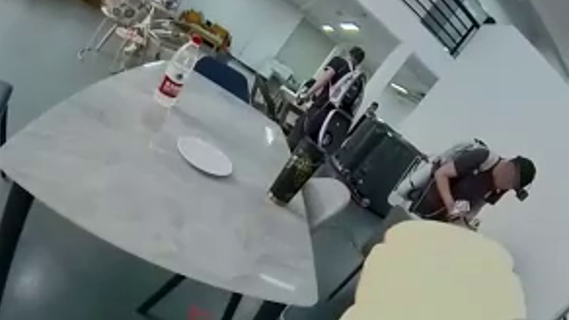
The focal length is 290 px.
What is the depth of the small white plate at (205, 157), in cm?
74.0
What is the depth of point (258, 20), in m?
5.787
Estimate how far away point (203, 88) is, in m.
1.148
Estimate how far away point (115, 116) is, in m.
0.579
